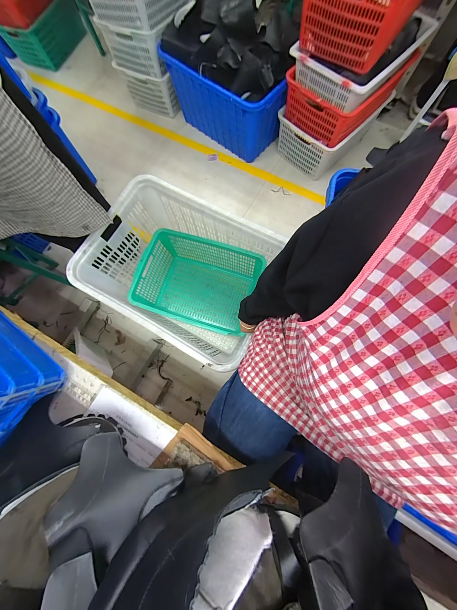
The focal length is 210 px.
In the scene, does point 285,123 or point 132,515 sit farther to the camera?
point 285,123

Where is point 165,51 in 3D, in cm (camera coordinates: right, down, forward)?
(-33.7, -136.1, 114.1)

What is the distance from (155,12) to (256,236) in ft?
4.520

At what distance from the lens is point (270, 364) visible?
481mm

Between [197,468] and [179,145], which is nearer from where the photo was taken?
[197,468]

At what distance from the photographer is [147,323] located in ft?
2.627

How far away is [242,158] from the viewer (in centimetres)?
143.3

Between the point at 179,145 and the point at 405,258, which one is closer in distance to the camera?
the point at 405,258

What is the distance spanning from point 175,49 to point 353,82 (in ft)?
3.089

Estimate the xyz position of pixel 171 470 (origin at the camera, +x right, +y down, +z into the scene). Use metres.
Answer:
(-0.089, 0.257, 0.330)

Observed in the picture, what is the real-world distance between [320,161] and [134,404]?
1.508 meters

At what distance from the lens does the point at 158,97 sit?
1.443 m

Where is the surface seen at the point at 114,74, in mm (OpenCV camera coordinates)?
(-872, -1766, 1628)

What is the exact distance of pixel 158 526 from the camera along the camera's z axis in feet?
0.836

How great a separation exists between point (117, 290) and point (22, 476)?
3.139ft

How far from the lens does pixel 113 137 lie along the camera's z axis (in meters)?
1.449

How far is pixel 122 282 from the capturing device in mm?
1180

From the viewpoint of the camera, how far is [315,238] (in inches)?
8.06

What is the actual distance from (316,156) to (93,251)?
1.302 m

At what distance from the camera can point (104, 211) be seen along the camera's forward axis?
78.3 cm

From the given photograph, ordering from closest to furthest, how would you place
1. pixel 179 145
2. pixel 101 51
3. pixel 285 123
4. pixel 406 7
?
pixel 406 7
pixel 285 123
pixel 179 145
pixel 101 51

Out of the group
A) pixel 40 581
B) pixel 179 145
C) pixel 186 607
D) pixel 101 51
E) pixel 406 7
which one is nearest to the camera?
pixel 186 607

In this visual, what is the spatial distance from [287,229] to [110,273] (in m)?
1.007
